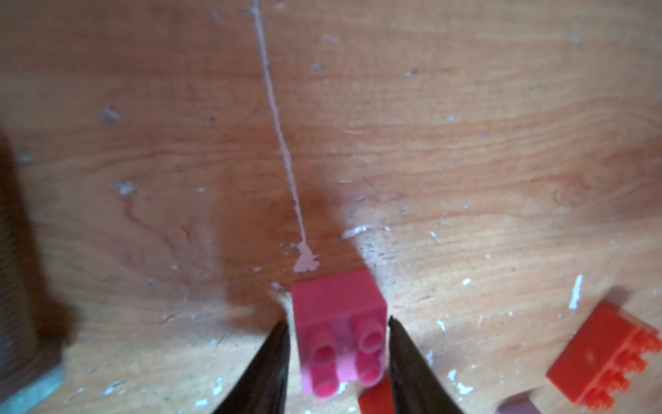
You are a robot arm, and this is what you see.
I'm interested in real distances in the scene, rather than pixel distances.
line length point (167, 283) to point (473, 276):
12.9 centimetres
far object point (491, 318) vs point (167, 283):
Point (491, 318)
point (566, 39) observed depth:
8.4 centimetres
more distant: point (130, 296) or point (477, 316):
Point (477, 316)
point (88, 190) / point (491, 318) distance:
18.0 centimetres
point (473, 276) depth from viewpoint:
11.4 centimetres
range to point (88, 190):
6.3 centimetres
